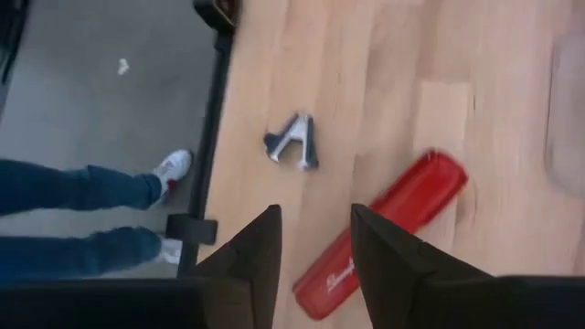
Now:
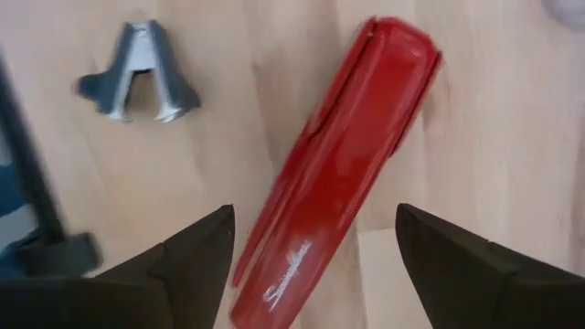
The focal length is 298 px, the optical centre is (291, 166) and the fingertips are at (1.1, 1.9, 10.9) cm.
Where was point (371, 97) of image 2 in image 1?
[420, 188]
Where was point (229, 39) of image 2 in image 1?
[348, 138]
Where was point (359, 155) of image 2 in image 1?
[404, 218]
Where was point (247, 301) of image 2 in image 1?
[315, 279]
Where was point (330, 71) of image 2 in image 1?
[400, 171]
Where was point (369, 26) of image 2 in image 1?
[430, 154]
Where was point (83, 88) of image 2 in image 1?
[266, 139]
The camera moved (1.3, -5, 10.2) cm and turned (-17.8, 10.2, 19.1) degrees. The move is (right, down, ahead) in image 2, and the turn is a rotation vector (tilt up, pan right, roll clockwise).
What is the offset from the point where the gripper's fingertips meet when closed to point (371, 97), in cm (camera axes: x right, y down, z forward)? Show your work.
Same point in image 1: (420, 188)
Lens distortion: small
With the camera's turn undone = (420, 188) rotated by (17.8, -10.2, -19.1) degrees = (351, 62)
Parallax in y = 62 − 97 = -35 px
Pixels from centre = 62 − 166 = -104 px
Depth = (focal length × move down − pixels from centre × move ahead) / parallax = (298 × (-5) − (-104) × 10.2) / (-35) = (-1490 − (-1060.8)) / (-35) = -429.2 / (-35) = 12.3 cm
Right of the camera = (x − centre x) × depth / focal length = (371 − 291) × 12.3 / 298 = 3.3 cm
Down from the camera = (y − centre y) × depth / focal length = (97 − 166) × 12.3 / 298 = -2.8 cm
Offset = (right, down, depth) − fingertips = (3.3, -2.8, 12.3) − (1.1, 1.9, 10.9) = (2.2, -4.7, 1.4) cm
Between the fingers? no
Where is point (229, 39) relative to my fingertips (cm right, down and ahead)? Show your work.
Same point in image 1: (348, 138)
Lens distortion: small
With the camera's turn undone = (348, 138) rotated by (17.8, -10.2, -19.1) degrees = (268, 31)
Parallax in x = 268 − 229 = 39 px
Pixels from centre = 268 − 291 = -23 px
Depth = (focal length × move right − pixels from centre × move ahead) / parallax = (298 × 1.3 − (-23) × 10.2) / 39 = (387.4 − (-234.6)) / 39 = 622 / 39 = 15.9 cm
Right of the camera = (x − centre x) × depth / focal length = (229 − 291) × 15.9 / 298 = -3.3 cm
Down from the camera = (y − centre y) × depth / focal length = (39 − 166) × 15.9 / 298 = -6.8 cm
Offset = (right, down, depth) − fingertips = (-3.3, -6.8, 15.9) − (1.1, 1.9, 10.9) = (-4.4, -8.7, 5.0) cm
Between the fingers? no
